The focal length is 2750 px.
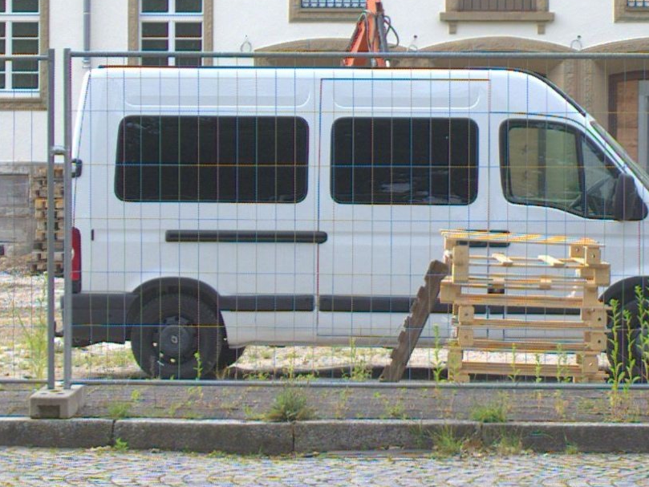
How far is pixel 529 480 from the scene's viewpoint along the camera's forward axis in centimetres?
1324

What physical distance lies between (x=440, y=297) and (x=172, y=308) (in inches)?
80.8

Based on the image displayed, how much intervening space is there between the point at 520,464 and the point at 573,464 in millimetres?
382

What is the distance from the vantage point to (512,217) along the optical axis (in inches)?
810

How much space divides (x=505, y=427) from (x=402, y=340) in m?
5.99

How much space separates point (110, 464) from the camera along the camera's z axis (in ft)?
45.1

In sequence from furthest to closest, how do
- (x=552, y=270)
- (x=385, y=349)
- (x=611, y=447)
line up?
(x=385, y=349) > (x=552, y=270) > (x=611, y=447)

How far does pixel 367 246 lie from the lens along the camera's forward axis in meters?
20.7

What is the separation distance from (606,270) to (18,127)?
33194mm

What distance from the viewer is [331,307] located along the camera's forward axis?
20.7 meters

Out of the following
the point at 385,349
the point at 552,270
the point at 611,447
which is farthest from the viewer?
the point at 385,349

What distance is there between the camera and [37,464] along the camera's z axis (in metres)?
13.6

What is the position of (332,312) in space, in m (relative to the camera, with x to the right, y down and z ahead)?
(0.06, 0.52, 20.72)

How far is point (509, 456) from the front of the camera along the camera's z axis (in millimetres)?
14692

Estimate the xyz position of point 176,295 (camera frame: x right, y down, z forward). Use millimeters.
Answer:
(-1140, 394, 21084)

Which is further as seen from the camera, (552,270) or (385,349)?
(385,349)

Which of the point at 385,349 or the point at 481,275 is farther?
the point at 385,349

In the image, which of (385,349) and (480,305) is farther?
(385,349)

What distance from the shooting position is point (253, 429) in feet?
48.9

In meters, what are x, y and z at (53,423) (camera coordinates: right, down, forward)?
(-1.48, 0.97, 15.00)

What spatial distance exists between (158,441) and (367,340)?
19.6 feet

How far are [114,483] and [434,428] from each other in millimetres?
2526

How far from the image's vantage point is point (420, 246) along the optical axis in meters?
20.7
